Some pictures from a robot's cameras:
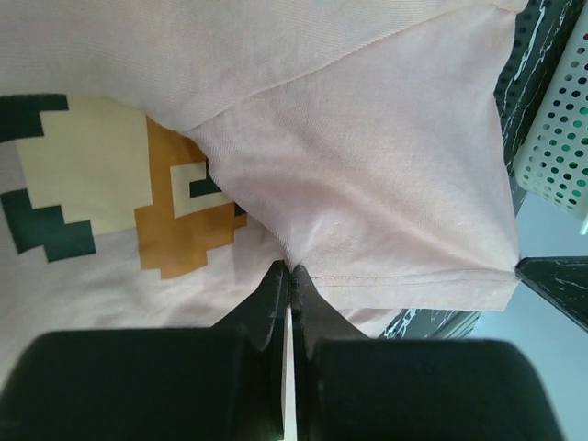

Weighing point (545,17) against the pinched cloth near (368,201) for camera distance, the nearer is the pinched cloth near (368,201).
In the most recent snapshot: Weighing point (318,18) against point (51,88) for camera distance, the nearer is point (51,88).
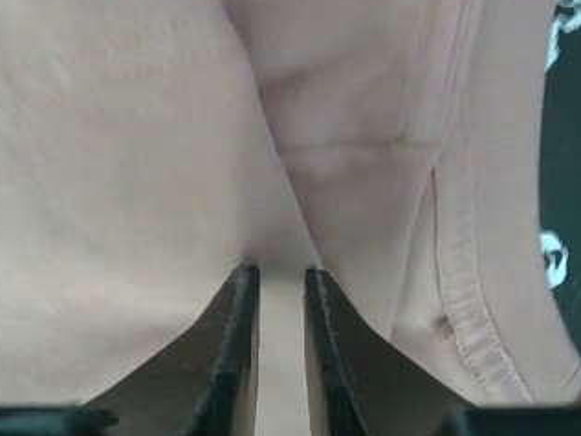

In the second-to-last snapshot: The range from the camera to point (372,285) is 19.5 cm.
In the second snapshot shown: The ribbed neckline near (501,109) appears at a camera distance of 15.7 cm.
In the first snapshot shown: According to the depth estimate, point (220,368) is 3.2 cm from the camera.
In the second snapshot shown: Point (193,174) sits 14.6 cm from the camera.
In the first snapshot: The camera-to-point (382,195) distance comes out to 17.1 cm.
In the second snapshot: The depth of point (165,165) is 14.5 cm.
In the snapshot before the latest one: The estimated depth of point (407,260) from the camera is 19.9 cm.
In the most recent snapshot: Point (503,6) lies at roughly 14.7 cm from the camera.
